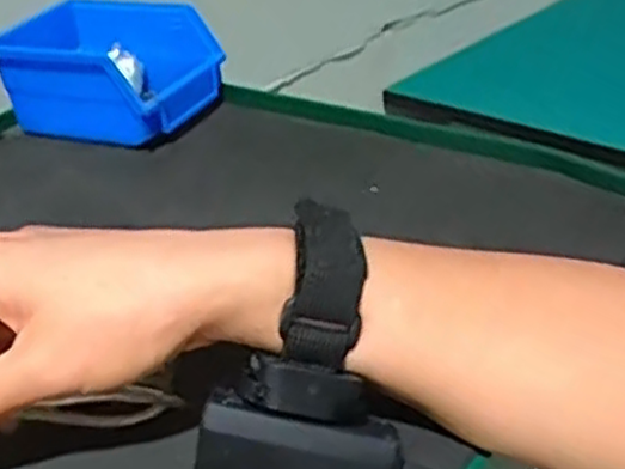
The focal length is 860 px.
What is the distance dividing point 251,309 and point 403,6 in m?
1.12

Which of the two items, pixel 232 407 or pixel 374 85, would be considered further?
pixel 374 85

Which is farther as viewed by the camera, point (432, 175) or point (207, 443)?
point (432, 175)

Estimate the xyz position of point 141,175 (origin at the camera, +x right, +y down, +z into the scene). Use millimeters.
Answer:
(-116, -40, 582)

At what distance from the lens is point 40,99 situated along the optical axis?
620 mm

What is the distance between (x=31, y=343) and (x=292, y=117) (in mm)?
343

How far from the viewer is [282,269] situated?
294 millimetres

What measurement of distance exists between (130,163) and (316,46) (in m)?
1.00

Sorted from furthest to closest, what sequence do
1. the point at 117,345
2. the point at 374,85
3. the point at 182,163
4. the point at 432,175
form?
the point at 374,85, the point at 182,163, the point at 432,175, the point at 117,345

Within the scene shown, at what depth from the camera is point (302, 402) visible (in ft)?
0.95

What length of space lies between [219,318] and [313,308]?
32 mm

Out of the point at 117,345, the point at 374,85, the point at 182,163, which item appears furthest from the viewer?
the point at 374,85

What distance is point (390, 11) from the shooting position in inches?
53.28

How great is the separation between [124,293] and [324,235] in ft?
0.23

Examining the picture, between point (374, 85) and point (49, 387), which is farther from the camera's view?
point (374, 85)

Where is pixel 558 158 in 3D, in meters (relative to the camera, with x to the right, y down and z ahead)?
(0.140, -0.043, 0.489)

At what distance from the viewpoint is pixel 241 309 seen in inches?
11.44

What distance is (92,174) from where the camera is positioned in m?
0.58

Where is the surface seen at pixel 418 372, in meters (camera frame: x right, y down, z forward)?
(0.037, 0.048, 0.298)

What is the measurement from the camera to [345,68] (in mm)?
1109

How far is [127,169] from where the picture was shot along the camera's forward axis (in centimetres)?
58.9

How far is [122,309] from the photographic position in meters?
0.28

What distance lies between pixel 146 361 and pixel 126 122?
33.2 centimetres
